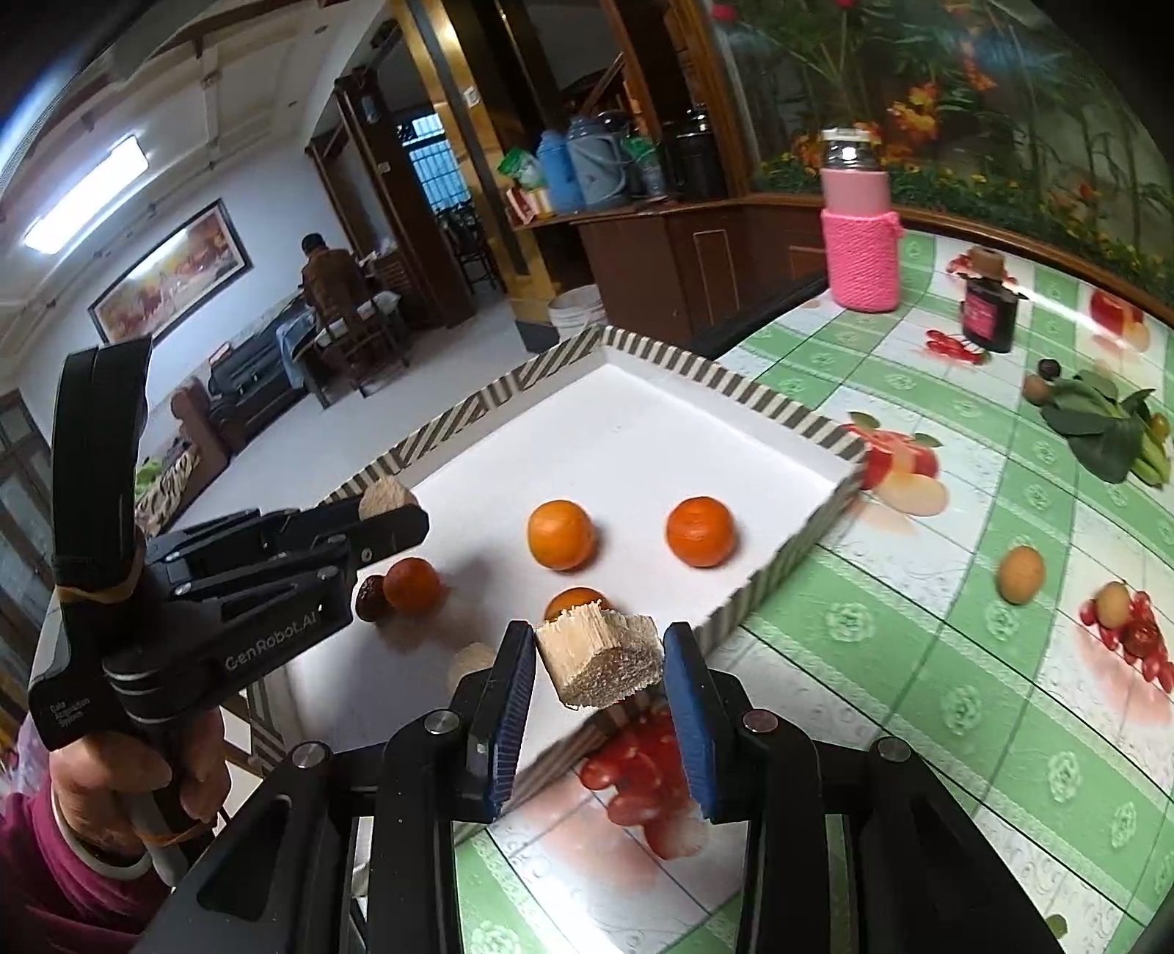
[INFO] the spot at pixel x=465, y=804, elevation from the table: 10.7 centimeters
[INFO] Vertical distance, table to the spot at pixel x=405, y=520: 7.0 centimeters
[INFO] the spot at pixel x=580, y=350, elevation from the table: 2.7 centimeters
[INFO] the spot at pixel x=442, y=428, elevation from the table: 3.1 centimeters
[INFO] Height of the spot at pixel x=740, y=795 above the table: 9.8 centimeters
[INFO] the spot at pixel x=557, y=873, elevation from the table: 0.0 centimeters
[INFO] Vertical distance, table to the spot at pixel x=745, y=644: 0.0 centimeters
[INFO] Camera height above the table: 18.0 centimeters
